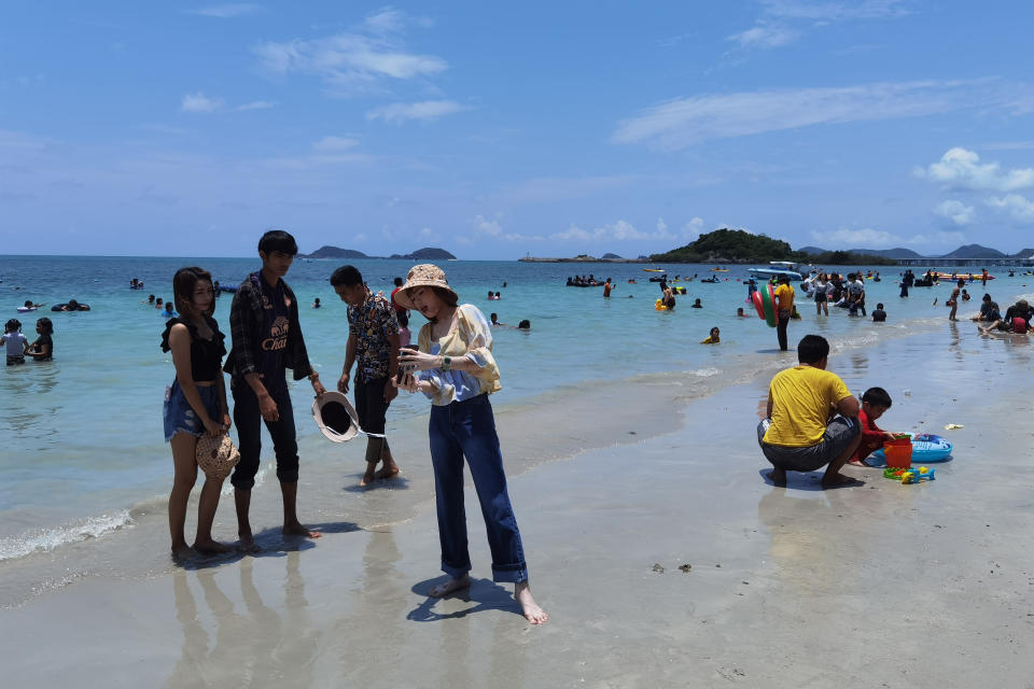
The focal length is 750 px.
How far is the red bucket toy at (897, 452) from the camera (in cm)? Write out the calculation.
Edges: (897, 437), (897, 468)
Actual size: about 27.1 cm
Apparent size = 468 - 437 = 31 px
Distance = focal length * actual size / apparent size = 750 * 27.1 / 31 = 655.6 cm
